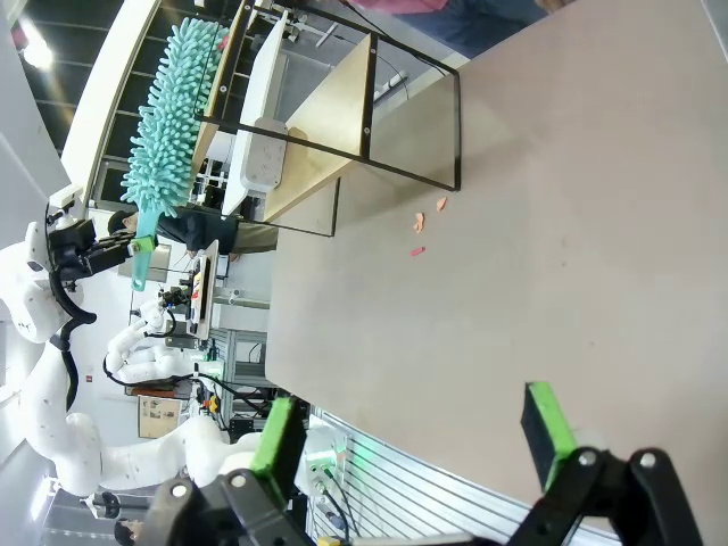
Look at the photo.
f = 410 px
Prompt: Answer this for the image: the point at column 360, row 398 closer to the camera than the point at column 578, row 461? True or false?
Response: False.

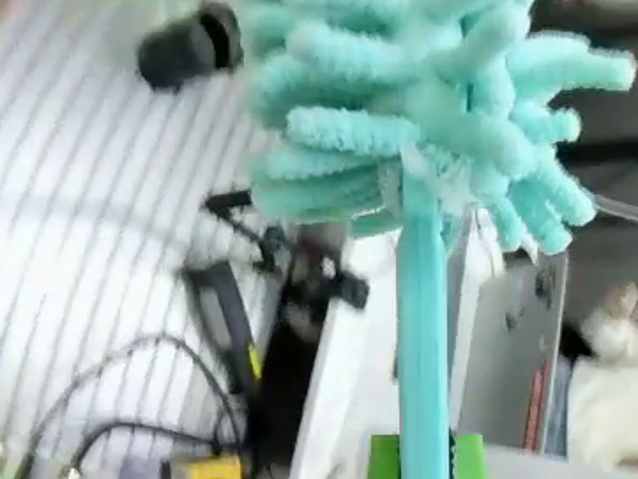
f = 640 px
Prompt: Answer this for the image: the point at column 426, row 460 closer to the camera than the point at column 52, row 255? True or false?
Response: True.

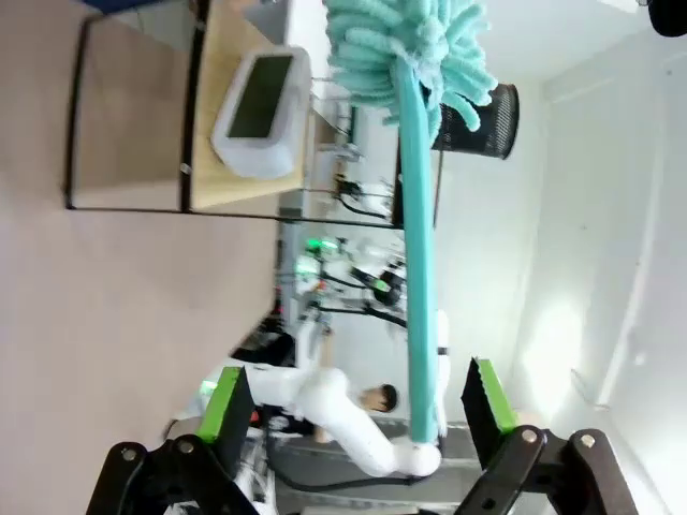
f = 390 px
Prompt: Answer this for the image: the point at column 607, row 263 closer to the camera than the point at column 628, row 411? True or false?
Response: False.

